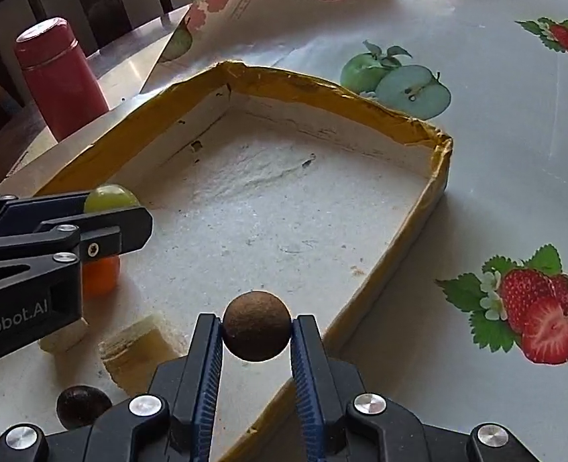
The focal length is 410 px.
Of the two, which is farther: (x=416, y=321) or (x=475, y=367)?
(x=416, y=321)

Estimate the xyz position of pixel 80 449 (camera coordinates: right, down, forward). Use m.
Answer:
(-0.039, 0.043, 0.064)

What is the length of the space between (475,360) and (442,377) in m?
0.02

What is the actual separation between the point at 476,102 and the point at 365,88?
87 millimetres

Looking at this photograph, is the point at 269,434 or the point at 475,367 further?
the point at 475,367

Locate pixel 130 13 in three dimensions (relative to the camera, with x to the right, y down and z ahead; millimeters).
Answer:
(-454, -660, 1056)

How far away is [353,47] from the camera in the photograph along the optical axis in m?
0.33

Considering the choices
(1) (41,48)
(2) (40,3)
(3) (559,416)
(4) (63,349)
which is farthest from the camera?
(2) (40,3)

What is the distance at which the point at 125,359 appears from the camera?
16.2 cm

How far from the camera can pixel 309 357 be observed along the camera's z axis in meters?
0.10

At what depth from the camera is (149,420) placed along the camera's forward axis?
0.234 feet

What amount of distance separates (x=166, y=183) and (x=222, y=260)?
0.08 m

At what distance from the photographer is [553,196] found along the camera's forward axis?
220 mm

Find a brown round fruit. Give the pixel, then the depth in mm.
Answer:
[256, 326], 115 mm

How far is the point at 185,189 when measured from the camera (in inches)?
10.66

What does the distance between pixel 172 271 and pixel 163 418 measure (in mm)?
161

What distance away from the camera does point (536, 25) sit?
11.58 inches

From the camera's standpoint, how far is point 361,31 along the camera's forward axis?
33.4 cm
